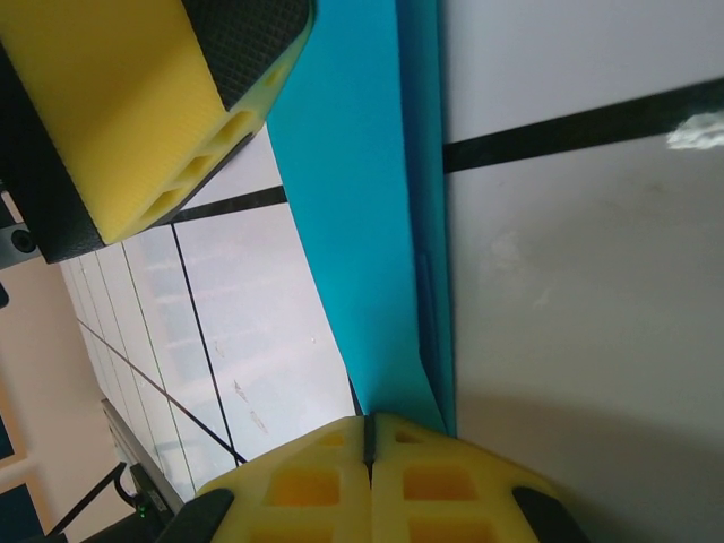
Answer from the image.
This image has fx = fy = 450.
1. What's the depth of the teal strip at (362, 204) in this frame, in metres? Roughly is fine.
0.08
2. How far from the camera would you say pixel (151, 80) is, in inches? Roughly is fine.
3
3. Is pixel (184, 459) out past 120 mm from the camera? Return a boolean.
True
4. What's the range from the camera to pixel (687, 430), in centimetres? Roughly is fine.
5
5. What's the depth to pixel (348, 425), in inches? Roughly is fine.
3
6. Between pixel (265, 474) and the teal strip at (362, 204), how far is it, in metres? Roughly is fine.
0.05
